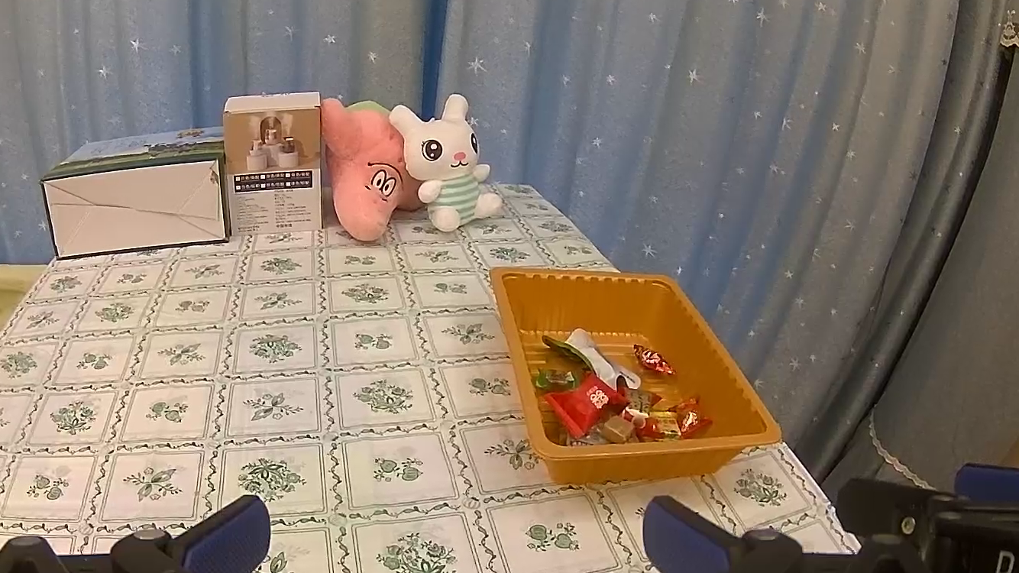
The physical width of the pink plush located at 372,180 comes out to 10.6 centimeters.
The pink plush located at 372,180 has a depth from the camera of 76.0 centimeters.
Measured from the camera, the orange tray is 61.5 centimeters away.
